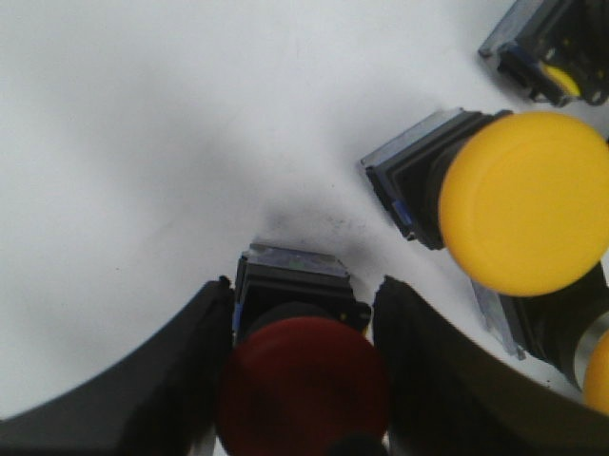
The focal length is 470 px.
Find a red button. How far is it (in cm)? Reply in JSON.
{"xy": [303, 386], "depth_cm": 9.9}
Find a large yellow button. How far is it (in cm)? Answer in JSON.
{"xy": [526, 201], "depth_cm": 9.4}
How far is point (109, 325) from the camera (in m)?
0.169
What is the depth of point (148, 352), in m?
0.084
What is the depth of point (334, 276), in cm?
14.4
